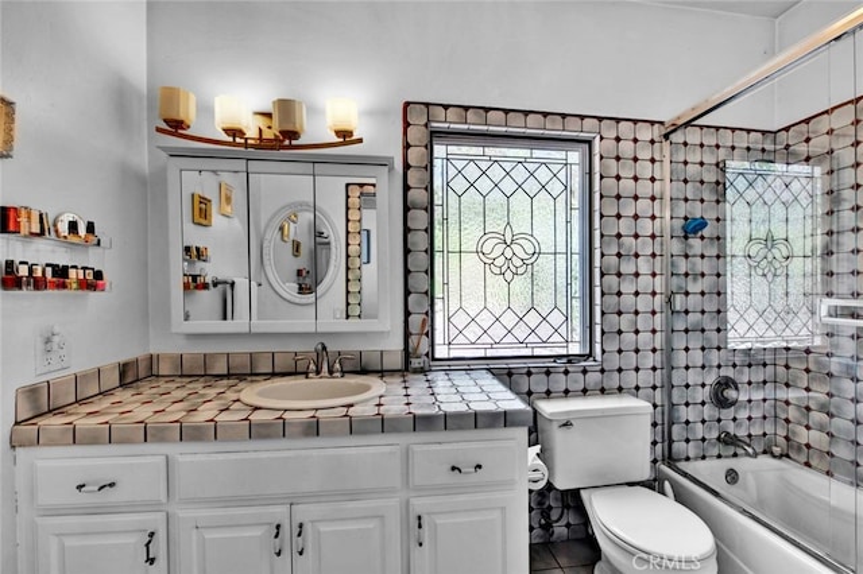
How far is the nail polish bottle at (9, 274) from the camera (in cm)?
114.3
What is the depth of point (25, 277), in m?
1.172
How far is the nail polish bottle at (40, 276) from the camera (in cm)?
121.3
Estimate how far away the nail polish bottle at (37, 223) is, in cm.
120.2
